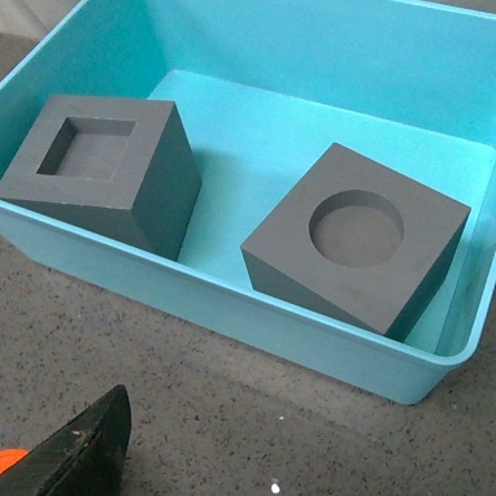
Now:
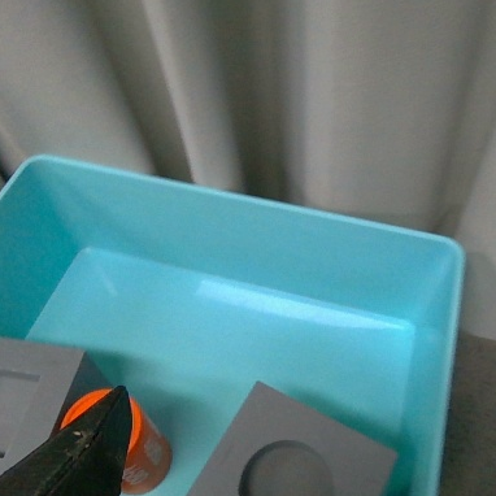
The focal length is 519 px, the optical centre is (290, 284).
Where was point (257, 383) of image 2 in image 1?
[334, 144]
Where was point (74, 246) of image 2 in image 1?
[165, 65]
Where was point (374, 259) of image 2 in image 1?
[463, 58]
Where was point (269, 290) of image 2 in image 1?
[350, 111]
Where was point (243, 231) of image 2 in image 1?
[330, 32]
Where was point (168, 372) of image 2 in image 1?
[245, 173]
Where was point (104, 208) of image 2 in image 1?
[197, 14]
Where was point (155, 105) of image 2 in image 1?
out of view
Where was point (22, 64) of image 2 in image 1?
out of view
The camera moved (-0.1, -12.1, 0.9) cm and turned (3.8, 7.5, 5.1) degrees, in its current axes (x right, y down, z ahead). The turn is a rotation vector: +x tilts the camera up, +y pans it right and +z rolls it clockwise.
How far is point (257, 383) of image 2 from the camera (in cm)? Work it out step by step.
Match in image 1: (334, 144)
Lens distortion: small
With the camera's turn undone = (334, 144) rotated by (-3.8, -7.5, -5.1) degrees = (255, 180)
Shift in y = 180 − 383 = -203 px
Pixels from centre = 180 − 284 = -104 px
Depth = (focal length × move down − pixels from centre × move ahead) / shift = (519 × (-12.1) − (-104) × 0.9) / (-203) = (-6279.9 − (-93.6)) / (-203) = -6186.3 / (-203) = 30.5 cm
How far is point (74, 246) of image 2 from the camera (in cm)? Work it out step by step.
Match in image 1: (165, 65)
Lens distortion: small
With the camera's turn undone = (165, 65) rotated by (-3.8, -7.5, -5.1) degrees = (76, 111)
Shift in y = 111 − 246 = -135 px
Pixels from centre = 111 − 284 = -173 px
Depth = (focal length × move down − pixels from centre × move ahead) / shift = (519 × (-12.1) − (-173) × 0.9) / (-135) = (-6279.9 − (-155.7)) / (-135) = -6124.2 / (-135) = 45.4 cm
